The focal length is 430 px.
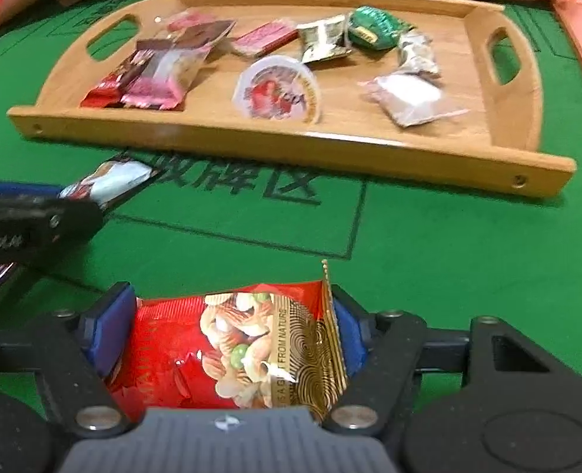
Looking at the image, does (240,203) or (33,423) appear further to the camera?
(240,203)

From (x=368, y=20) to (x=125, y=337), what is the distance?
303 mm

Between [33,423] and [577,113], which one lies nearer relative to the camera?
[33,423]

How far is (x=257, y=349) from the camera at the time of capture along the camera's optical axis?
0.370ft

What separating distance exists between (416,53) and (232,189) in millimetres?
168

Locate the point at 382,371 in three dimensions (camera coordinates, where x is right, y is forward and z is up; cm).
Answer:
(1.7, 7.6, -2.4)

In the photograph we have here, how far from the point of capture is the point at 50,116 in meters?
0.266

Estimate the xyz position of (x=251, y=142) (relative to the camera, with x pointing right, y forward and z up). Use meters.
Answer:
(-0.022, 0.241, 0.052)

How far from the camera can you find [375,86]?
0.852ft

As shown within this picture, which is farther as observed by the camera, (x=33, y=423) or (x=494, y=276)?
(x=494, y=276)

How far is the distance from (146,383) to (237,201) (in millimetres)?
140

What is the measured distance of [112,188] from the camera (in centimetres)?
23.2

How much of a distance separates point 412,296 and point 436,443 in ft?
0.456

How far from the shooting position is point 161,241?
0.723ft

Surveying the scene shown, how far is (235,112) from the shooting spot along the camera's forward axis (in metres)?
0.278

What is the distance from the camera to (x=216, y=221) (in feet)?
0.749

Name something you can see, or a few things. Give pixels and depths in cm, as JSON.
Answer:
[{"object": "red nut packet", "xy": [234, 352], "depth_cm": 11.2}]

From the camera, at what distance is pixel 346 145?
8.85 inches
